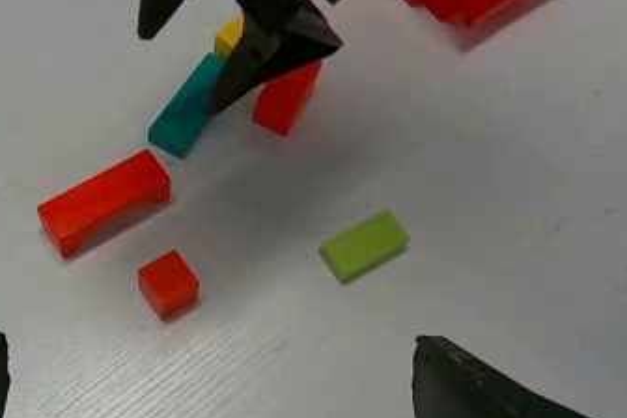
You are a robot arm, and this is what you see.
Prompt: If the arm is centered on the flat green block seen at column 364, row 245 and needs to be centered on the teal bar seen at column 185, row 109, does it move left or right in the camera view?
Response: Left

Prompt: If a cloth is pulled across the picture starting from the right edge, which gets covered first: the flat green block seen at column 364, row 245 or the red cube seen at column 168, row 284?
Response: The flat green block

Prompt: If a perception system reported the long red bar seen at column 101, row 204's side relative to the gripper in the camera view without error, which side would it report, left or right?
Response: Left

Prompt: If something struck the teal bar seen at column 185, row 109 on its right as seen in the photo, would the teal bar seen at column 185, row 109 move toward the middle or the edge of the frame?
Response: The edge

